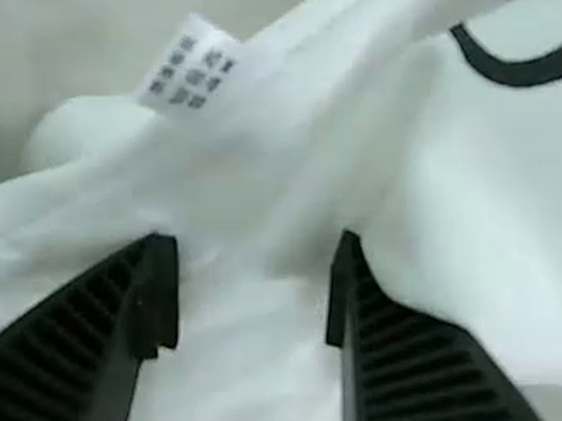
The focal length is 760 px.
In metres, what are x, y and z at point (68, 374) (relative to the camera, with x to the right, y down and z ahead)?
(-0.029, 0.023, 0.105)

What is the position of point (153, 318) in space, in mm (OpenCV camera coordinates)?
(-22, 19, 132)

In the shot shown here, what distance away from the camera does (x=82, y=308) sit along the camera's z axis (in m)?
0.121

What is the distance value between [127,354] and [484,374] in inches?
2.09

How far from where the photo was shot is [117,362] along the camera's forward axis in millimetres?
115

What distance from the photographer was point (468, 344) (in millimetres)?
114

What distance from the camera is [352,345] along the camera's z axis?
11.3 cm

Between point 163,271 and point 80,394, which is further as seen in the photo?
point 163,271

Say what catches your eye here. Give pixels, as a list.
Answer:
- white shirt (552, 171)

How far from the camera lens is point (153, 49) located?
0.121m

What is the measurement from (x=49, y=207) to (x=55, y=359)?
37 millimetres

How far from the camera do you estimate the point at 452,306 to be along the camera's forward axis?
0.120m

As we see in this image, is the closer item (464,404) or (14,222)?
(464,404)

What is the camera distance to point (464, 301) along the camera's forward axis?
0.395 ft

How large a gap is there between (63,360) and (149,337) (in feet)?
0.088

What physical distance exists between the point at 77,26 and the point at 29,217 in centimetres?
3.9

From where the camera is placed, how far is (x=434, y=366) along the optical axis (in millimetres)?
110

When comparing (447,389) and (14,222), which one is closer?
(447,389)
